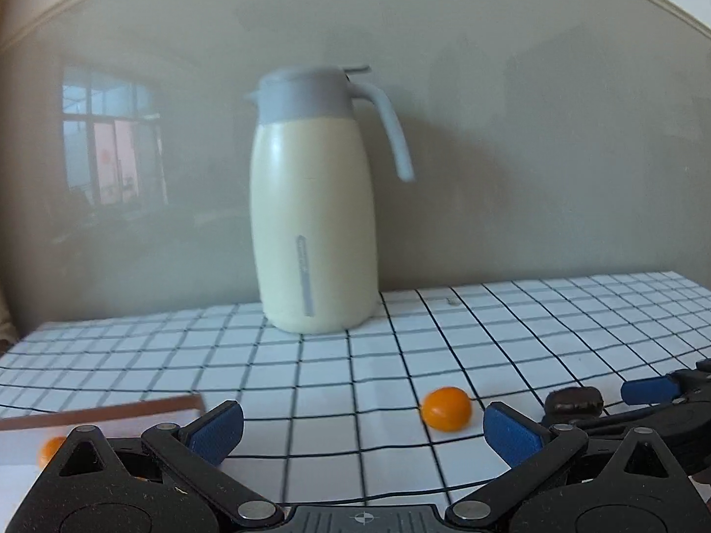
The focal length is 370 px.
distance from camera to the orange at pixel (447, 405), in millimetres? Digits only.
227
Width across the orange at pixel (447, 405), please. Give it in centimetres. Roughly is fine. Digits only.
3
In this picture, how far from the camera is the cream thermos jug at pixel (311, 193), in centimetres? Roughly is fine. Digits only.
32
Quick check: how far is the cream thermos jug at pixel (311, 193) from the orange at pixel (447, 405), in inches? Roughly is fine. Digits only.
9
